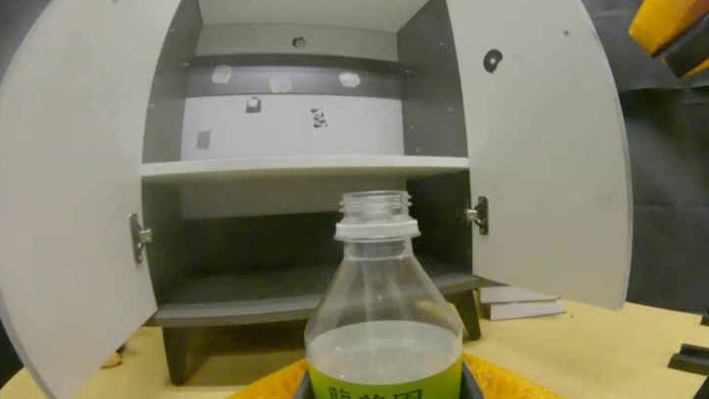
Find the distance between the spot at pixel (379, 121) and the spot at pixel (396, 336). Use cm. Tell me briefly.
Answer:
Around 65.6 cm.
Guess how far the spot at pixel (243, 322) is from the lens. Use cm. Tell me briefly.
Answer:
The depth is 32.3 cm.
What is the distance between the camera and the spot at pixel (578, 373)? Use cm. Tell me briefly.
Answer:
The depth is 27.3 cm.
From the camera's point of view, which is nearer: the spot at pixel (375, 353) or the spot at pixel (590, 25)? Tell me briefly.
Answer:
Looks like the spot at pixel (375, 353).
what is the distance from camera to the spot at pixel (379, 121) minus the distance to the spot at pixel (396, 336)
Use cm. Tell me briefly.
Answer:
It's 60.5 cm farther away.
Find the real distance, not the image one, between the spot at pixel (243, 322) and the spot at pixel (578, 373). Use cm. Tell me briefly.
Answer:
Estimated: 43.1 cm.
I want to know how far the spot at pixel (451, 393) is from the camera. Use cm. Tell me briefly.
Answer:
8.8 cm or so.
